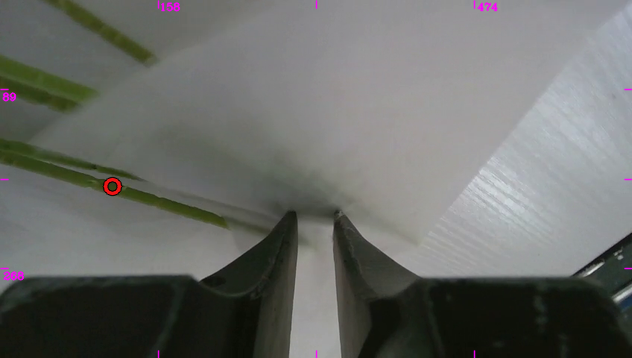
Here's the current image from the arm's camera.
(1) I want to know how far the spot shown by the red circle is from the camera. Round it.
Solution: 13 centimetres.
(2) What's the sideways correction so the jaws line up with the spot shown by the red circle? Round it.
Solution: 8 centimetres to the left.
